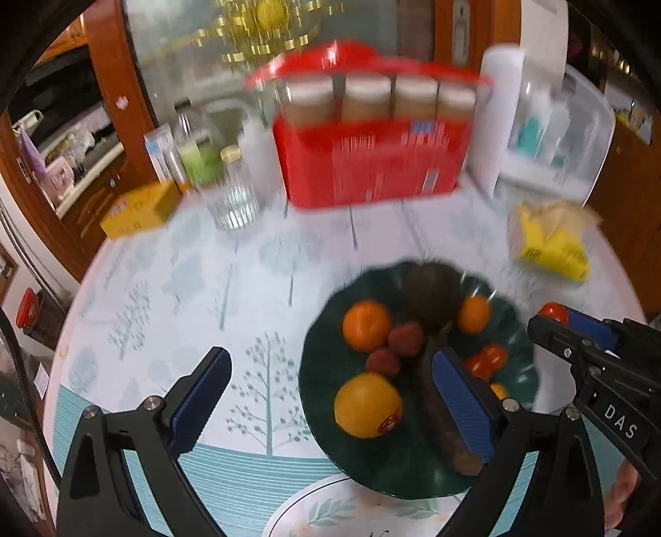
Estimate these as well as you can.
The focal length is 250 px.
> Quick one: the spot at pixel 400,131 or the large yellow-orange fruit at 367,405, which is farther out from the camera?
The spot at pixel 400,131 is the farther one.
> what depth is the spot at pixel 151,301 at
Close to 301 millimetres.
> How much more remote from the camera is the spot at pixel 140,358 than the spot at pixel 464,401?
Approximately 172 millimetres.
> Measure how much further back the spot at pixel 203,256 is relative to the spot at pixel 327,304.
94 millimetres, approximately.
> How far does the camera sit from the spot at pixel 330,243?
It's about 336 millimetres away.
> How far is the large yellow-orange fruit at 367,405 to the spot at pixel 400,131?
Best guess: 301 millimetres.
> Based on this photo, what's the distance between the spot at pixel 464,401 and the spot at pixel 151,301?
380 millimetres
